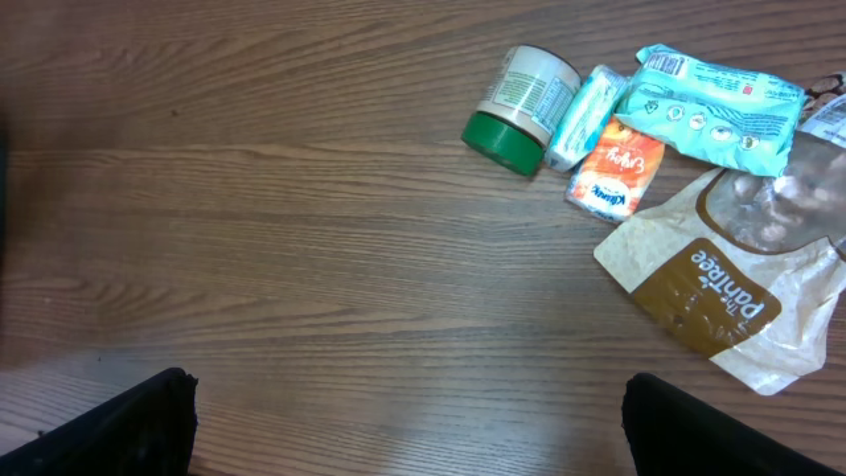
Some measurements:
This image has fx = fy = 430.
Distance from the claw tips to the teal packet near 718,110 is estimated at 0.33 metres.
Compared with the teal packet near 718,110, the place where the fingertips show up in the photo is lower.
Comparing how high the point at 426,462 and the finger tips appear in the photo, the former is lower.
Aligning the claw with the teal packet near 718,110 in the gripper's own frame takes 0.21 metres right and 0.03 metres up.
